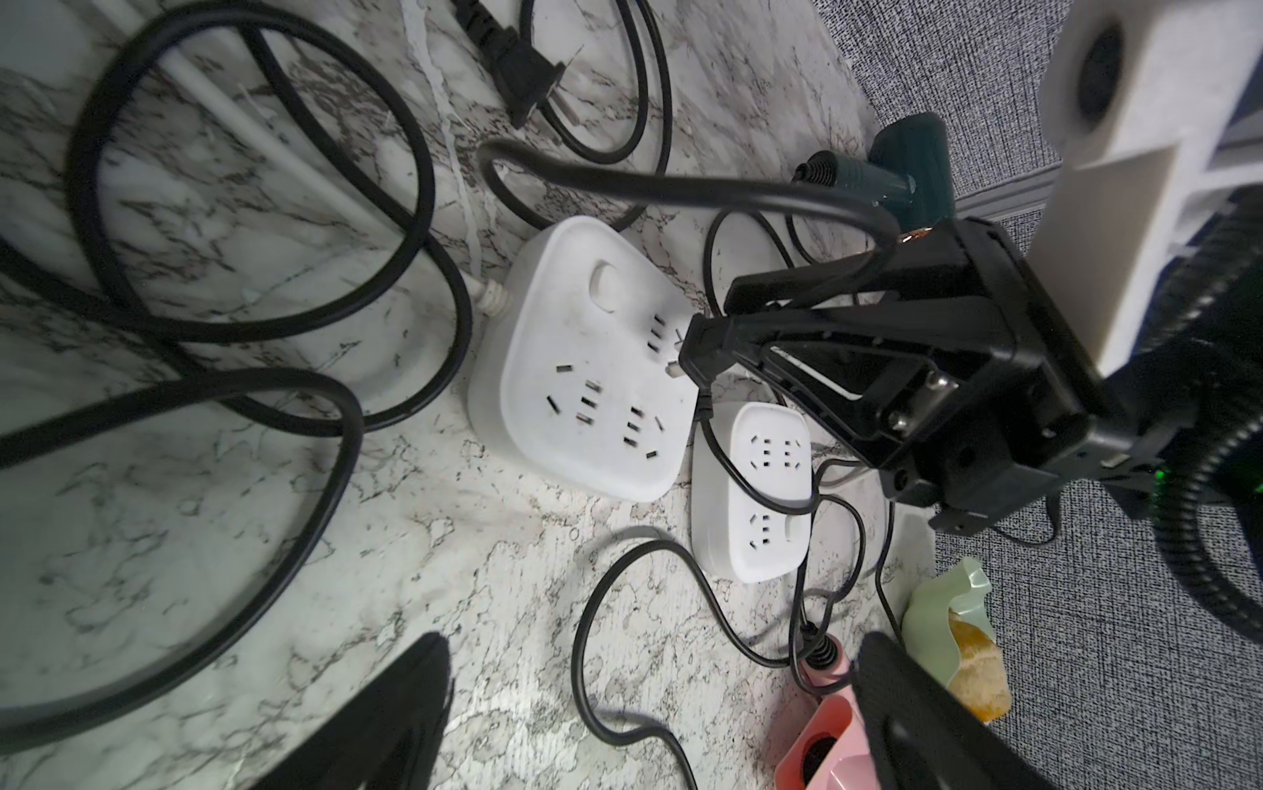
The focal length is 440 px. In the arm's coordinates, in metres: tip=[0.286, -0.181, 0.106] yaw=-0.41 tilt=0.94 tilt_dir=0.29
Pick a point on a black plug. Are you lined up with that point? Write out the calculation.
Black plug: pixel (523, 75)
Spot straight below the gripper: (457, 568)
Error right in the picture: about 0.013 m
Error up in the picture: about 0.174 m
Picture right, in the arm's axes = (cos(yaw), sin(yaw)) = (cos(-0.41), sin(-0.41)) = (0.917, -0.399)
Picture up, in the arm's axes = (-sin(yaw), cos(yaw)) = (0.399, 0.917)
Move = error right * picture right + error up * picture up = 0.013 * (0.917, -0.399) + 0.174 * (0.399, 0.917) = (0.081, 0.154) m
Goal = tip + move = (0.286, -0.181) + (0.081, 0.154) = (0.367, -0.027) m
Distance to move = sqrt(0.081^2 + 0.154^2) = 0.174 m
Lined up (within 0.02 m)? 0.174 >= 0.02, so no
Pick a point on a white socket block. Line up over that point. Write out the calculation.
White socket block: pixel (581, 407)
Spot straight below the gripper: (457, 568)
Error right in the picture: about 0.031 m
Error up in the picture: about 0.054 m
Picture right, in the arm's axes = (cos(yaw), sin(yaw)) = (cos(-0.41), sin(-0.41)) = (0.917, -0.399)
Picture up, in the arm's axes = (-sin(yaw), cos(yaw)) = (0.399, 0.917)
Move = error right * picture right + error up * picture up = 0.031 * (0.917, -0.399) + 0.054 * (0.399, 0.917) = (0.050, 0.037) m
Goal = tip + move = (0.286, -0.181) + (0.050, 0.037) = (0.336, -0.144) m
Distance to move = sqrt(0.050^2 + 0.037^2) = 0.062 m
Lined up to begin with (within 0.02 m)? 0.062 >= 0.02, so no
